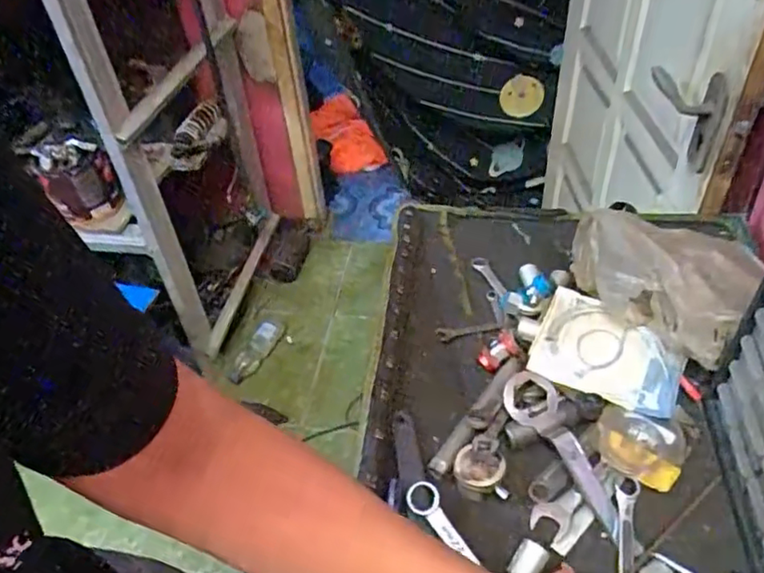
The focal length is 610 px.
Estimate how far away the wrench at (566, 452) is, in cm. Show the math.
Opposite edges: (507, 381), (618, 518)
True size across the line of sight ≈ 18.8 cm
Apparent size = √((618 - 507)² + (518 - 381)²) = 176 px
Distance from the camera = focal length · true size / apparent size = 610 · 18.8 / 176 = 65.2 cm
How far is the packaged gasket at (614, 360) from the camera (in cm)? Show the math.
Opposite edges: (538, 329), (679, 384)
True size across the line of sight ≈ 17.9 cm
Apparent size = √((679 - 538)² + (384 - 329)²) = 151 px
Distance from the camera = focal length · true size / apparent size = 610 · 17.9 / 151 = 72.3 cm
